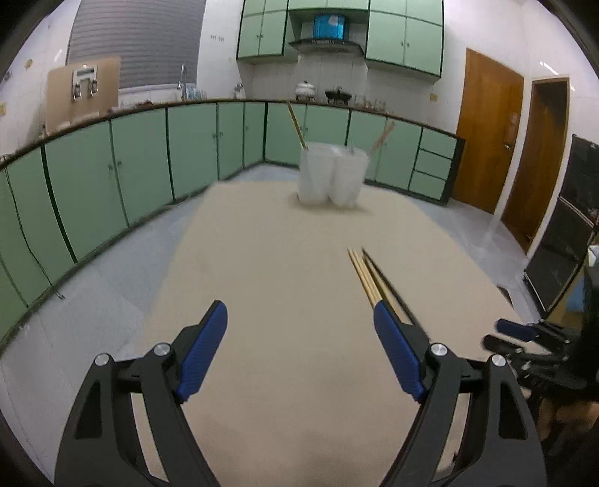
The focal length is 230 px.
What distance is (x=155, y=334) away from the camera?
0.207 metres

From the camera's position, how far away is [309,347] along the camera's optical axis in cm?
22.4

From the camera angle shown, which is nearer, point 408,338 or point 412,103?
point 408,338

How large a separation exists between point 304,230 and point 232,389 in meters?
0.294

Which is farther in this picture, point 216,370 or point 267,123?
point 267,123

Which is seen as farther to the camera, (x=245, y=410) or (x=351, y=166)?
(x=351, y=166)

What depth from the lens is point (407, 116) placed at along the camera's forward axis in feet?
7.144

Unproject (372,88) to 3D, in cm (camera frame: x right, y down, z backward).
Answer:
(83.8, -183.7, -214.7)

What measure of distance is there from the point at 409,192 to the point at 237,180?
1.729 metres

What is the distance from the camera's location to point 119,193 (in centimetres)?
102.9

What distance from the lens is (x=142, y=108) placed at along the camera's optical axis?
3.110ft

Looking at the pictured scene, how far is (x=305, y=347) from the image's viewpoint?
22.3 cm

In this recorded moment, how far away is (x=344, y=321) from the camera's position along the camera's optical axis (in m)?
0.255

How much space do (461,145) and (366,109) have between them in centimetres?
101.5

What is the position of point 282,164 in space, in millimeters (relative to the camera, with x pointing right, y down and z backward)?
(-219, -942, -2552)

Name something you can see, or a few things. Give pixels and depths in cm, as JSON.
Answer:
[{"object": "beige table", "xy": [262, 262], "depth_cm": 33.1}, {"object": "chopsticks", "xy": [365, 275], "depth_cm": 32.4}]

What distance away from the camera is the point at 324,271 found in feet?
1.070

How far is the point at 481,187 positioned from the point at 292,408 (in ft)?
10.542
